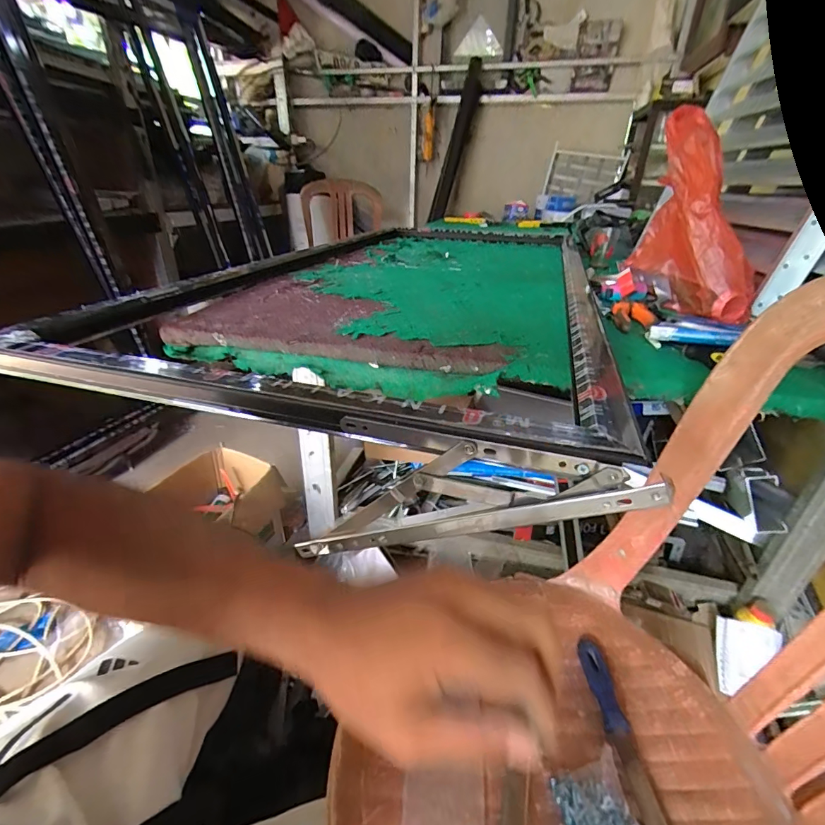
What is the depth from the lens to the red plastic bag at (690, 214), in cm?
75.6
